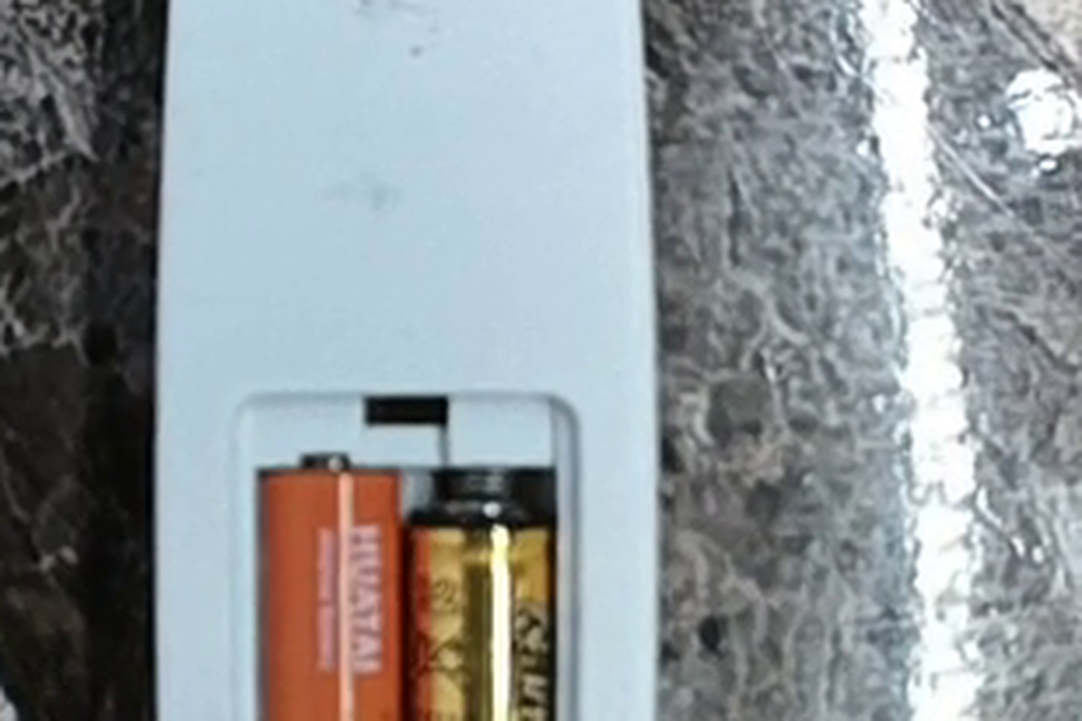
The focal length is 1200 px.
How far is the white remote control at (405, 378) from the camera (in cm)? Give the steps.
Physical span ≈ 3.5 cm
Opposite edges: (159, 378), (656, 378)
Apparent span = 656 - 159 = 497 px
Distance = focal length × physical span / apparent span = 1200 × 3.5 / 497 = 8.5 cm
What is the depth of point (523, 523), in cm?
8.2
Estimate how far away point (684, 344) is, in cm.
10.2
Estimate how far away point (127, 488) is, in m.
0.103
